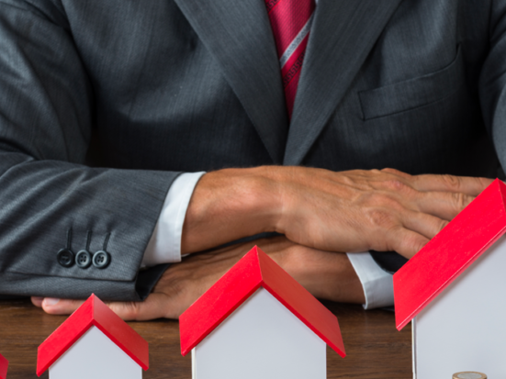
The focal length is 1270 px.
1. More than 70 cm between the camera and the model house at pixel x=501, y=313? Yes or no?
yes
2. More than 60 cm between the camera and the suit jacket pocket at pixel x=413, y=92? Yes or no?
yes
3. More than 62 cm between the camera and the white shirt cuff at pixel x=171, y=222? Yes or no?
yes
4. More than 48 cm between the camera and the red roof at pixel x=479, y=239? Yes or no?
yes
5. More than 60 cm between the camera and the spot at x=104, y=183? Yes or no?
yes
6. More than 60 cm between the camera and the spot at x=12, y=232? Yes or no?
yes
